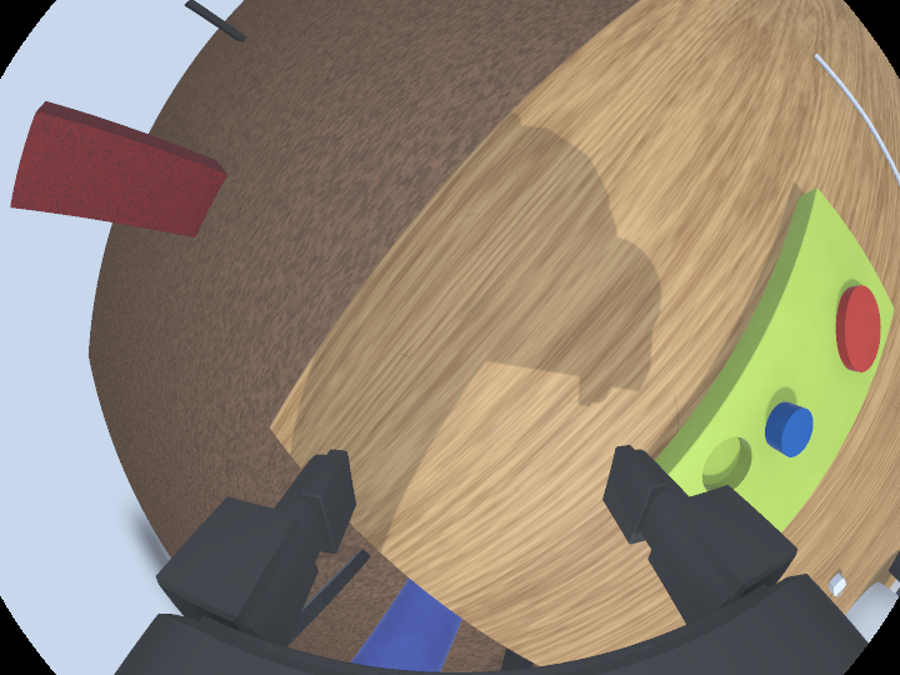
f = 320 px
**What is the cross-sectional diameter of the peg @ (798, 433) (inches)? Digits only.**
0.9

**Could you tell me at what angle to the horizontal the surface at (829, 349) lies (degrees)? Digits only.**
0

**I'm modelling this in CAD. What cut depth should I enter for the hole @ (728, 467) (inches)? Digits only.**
0.5

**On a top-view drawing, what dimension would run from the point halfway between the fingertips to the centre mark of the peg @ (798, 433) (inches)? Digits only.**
5.8

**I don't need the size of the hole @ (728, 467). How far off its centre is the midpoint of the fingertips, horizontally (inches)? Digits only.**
4.5

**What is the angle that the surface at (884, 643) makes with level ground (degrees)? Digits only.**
89

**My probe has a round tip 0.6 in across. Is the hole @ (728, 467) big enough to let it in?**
yep

